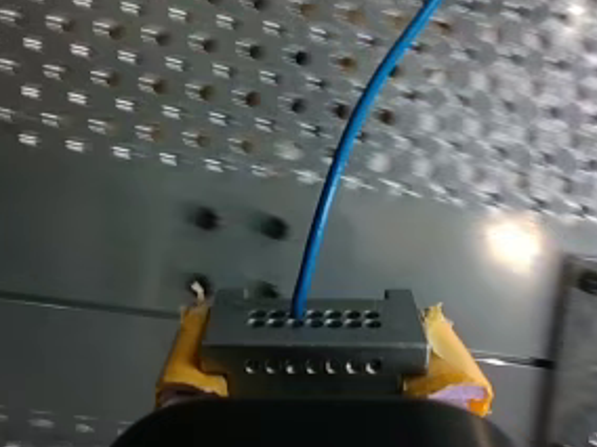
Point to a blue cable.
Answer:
[352, 129]

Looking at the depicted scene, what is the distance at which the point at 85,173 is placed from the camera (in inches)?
10.90

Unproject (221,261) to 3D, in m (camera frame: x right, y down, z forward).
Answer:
(-0.034, 0.017, 0.280)

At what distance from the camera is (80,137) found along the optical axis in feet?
0.904

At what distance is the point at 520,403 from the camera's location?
0.934 ft

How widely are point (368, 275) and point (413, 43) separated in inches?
4.05

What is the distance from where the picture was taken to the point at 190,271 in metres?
0.280

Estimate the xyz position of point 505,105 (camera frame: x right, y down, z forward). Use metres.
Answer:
(0.090, -0.051, 0.276)

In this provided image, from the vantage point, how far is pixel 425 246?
11.01 inches

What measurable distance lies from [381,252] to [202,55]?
0.115 metres

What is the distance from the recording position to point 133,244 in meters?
0.279

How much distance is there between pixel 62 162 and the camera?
0.277 m

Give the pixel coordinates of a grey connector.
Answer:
(310, 334)

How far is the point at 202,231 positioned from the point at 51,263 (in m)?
0.068

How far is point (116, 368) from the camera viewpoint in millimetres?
284

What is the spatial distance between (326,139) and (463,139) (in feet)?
0.195
